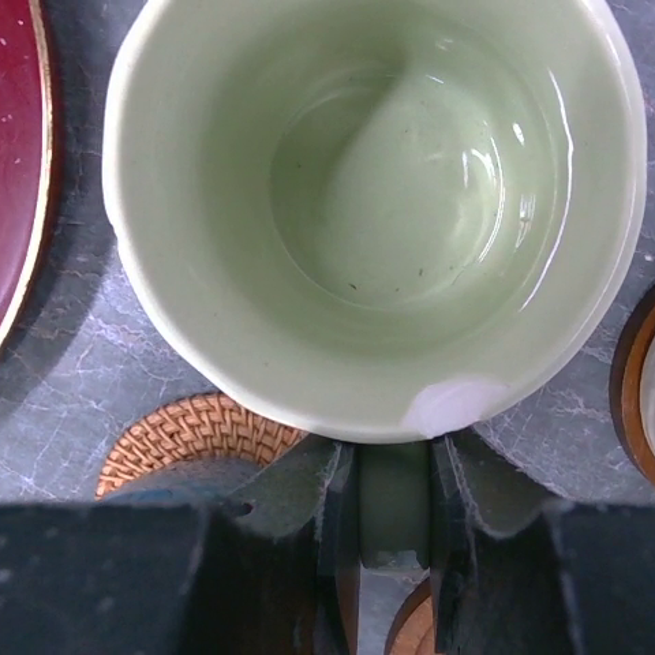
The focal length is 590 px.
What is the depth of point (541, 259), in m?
0.110
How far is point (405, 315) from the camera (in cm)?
13.6
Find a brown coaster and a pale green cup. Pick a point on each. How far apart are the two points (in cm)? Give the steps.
Brown coaster: at (202, 426), depth ≈ 21.6 cm
Pale green cup: at (374, 153), depth ≈ 14.4 cm
Offset across the image ≈ 10.3 cm
Depth offset = 21.6 - 14.4 = 7.2 cm
Straight-line distance = sqrt(offset across the image^2 + depth offset^2) = sqrt(10.3^2 + 7.2^2) = 12.6 cm
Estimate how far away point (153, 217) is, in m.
0.100
